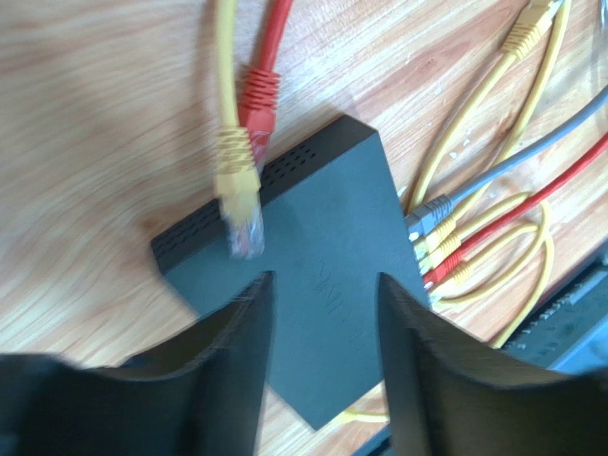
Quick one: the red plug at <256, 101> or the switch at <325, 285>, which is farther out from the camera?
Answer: The more distant is the switch.
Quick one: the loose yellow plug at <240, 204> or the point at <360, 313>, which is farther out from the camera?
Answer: The more distant is the point at <360, 313>.
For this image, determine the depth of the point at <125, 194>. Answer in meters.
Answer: Roughly 0.156 meters.
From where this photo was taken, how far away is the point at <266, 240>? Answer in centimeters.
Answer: 16.3 centimeters or so.
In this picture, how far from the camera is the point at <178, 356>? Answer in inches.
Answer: 3.0 inches or so.
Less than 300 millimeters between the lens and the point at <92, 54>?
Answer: Yes
